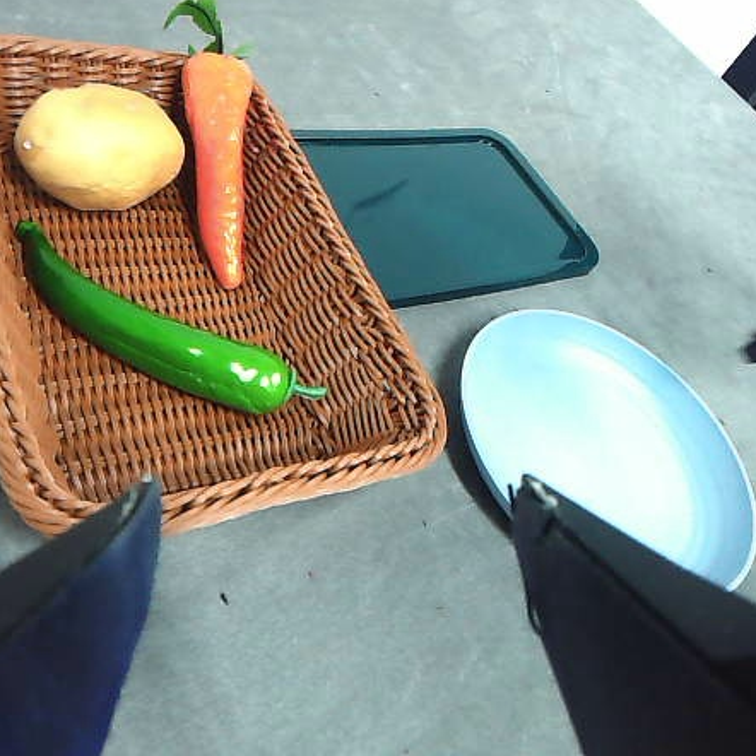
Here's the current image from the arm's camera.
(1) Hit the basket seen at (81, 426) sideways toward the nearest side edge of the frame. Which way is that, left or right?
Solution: Left.
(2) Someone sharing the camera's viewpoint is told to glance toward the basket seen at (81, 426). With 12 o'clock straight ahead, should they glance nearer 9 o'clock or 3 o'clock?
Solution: 9 o'clock.
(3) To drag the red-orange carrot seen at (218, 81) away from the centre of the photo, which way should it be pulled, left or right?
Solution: Left.
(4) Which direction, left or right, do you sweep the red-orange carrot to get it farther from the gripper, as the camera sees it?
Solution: Left.
